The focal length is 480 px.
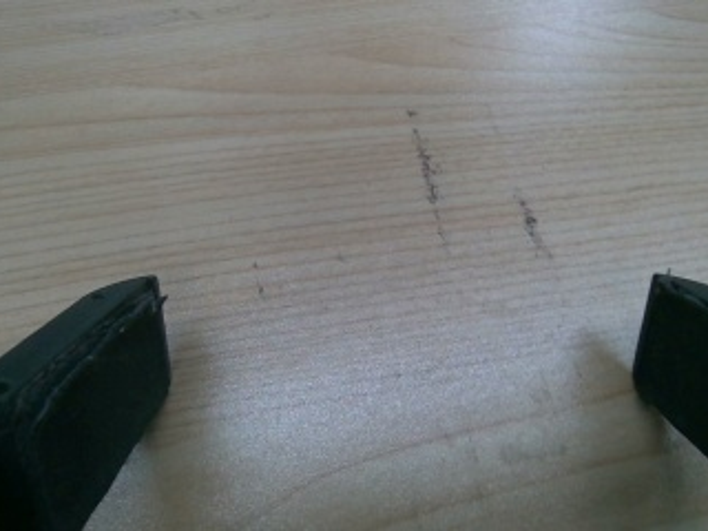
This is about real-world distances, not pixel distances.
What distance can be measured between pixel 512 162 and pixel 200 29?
0.10 m

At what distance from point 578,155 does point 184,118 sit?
0.333ft

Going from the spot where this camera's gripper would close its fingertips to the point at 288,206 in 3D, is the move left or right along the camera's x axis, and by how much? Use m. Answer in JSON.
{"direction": "left", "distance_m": 0.025}

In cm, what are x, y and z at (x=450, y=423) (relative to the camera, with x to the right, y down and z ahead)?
(1.8, 3.0, 9.1)

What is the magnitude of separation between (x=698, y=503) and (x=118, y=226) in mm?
130

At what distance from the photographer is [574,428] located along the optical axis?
91mm

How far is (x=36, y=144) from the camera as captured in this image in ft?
0.40

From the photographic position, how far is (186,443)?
0.09m

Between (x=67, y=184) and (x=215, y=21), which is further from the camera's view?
(x=215, y=21)

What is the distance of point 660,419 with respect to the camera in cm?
9.2

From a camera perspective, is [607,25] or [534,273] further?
[607,25]

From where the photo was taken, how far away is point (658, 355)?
3.15 inches

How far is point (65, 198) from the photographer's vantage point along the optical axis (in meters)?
0.11

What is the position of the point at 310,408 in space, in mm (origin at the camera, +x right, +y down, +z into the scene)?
(-8, 28, 92)

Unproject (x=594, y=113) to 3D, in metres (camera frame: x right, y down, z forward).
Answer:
(0.063, -0.040, 0.126)

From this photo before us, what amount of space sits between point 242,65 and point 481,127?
0.224 feet

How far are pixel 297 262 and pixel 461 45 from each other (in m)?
0.08

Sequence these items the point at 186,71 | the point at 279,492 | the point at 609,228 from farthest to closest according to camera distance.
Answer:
the point at 186,71
the point at 609,228
the point at 279,492

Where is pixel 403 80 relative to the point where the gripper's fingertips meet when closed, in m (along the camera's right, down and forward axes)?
(0.005, -0.057, 0.019)

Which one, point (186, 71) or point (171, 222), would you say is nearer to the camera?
point (171, 222)

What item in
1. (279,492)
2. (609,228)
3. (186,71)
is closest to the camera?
(279,492)

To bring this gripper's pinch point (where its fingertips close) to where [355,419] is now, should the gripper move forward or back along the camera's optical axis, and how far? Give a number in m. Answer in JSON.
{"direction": "back", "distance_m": 0.021}

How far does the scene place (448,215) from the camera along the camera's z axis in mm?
112

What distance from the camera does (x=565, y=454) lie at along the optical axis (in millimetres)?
89

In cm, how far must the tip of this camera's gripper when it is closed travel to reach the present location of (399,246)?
1.2

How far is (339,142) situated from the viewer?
12.2cm

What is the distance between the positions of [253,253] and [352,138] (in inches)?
1.58
